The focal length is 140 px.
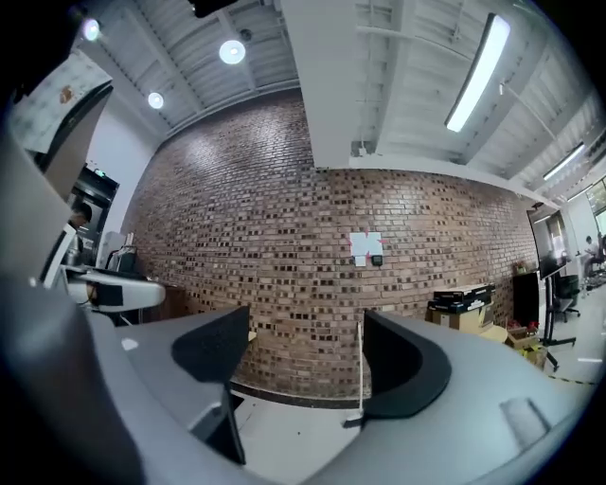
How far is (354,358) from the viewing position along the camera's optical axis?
98.3 cm

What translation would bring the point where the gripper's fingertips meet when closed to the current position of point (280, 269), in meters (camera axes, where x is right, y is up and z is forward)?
(-0.218, -0.206, 1.197)

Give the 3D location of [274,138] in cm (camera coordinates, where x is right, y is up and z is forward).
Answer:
(-46.3, 153.7, 185.4)

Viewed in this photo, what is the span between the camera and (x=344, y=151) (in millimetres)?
1297

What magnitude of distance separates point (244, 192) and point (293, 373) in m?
1.988

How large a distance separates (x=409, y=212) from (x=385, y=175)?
1.619 feet

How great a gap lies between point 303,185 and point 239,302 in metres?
1.396

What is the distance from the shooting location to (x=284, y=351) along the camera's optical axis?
1.086m

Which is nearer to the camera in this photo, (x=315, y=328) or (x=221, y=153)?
(x=315, y=328)

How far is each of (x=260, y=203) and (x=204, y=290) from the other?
3.837ft

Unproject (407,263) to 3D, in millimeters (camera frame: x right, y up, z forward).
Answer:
(927, -202, 1131)

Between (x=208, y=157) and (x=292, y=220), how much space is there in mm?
2112

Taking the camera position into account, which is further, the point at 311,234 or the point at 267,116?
the point at 267,116

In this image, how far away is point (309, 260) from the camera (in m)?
1.284

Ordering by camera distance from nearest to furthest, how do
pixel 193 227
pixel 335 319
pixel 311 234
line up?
pixel 335 319
pixel 311 234
pixel 193 227

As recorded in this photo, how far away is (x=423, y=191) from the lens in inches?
50.42

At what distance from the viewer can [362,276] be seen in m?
1.175

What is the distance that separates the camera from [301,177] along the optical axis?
1.554 meters

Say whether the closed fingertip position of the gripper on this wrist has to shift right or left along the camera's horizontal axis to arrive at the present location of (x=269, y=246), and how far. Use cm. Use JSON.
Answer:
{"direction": "left", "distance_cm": 34.4}

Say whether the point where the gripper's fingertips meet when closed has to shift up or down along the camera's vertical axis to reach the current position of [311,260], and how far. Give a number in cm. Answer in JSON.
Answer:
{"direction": "down", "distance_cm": 11.4}

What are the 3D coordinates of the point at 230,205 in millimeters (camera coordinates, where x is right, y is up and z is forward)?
(-913, 447, 1617)

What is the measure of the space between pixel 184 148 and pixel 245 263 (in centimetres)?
351.5

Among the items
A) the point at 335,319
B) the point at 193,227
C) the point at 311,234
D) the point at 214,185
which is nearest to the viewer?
the point at 335,319

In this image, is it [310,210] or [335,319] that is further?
[310,210]

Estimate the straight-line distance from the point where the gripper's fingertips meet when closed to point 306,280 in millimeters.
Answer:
1171

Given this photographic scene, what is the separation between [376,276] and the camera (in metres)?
1.153

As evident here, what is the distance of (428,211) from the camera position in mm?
1217
